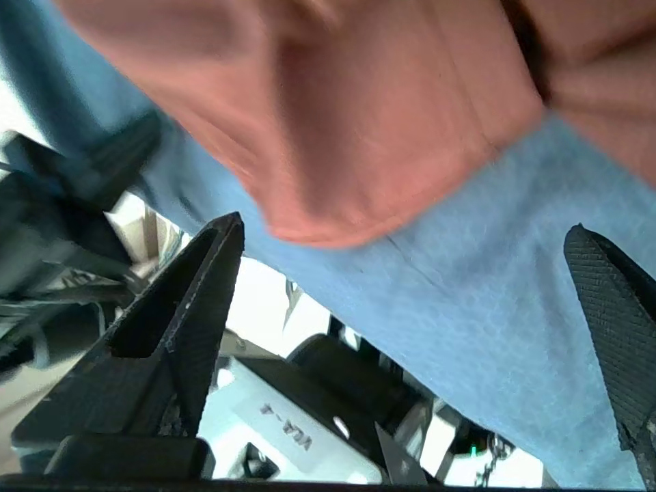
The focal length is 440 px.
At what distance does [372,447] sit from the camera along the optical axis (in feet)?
1.332

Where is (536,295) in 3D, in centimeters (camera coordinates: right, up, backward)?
(7.9, -1.9, -16.0)

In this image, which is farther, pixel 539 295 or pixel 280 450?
pixel 280 450

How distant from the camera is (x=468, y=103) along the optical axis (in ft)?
0.420

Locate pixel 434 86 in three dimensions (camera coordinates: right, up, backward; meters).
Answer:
(0.033, 0.049, -0.132)

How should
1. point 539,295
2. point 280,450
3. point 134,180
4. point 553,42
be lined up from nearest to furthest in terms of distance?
1. point 553,42
2. point 539,295
3. point 134,180
4. point 280,450

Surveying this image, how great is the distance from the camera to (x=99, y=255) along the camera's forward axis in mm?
257

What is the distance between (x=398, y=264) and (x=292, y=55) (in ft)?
0.324

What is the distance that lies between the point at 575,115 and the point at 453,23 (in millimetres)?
43

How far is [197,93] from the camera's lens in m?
0.196

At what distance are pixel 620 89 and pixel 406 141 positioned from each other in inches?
2.57

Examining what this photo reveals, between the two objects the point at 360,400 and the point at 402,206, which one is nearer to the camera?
the point at 402,206

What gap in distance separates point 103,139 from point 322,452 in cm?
30.6

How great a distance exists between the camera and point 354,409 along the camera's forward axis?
443 mm

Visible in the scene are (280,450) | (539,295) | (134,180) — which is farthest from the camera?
(280,450)

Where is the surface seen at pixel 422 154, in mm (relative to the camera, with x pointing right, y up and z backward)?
(33, 32, -149)

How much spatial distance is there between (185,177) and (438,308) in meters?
0.184

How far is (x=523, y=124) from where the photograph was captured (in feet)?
0.406

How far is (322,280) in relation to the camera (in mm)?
244

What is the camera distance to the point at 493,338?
181 mm

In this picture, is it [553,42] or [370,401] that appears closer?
[553,42]

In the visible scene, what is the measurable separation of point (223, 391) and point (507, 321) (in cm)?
33.7

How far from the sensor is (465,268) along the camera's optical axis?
0.176 meters
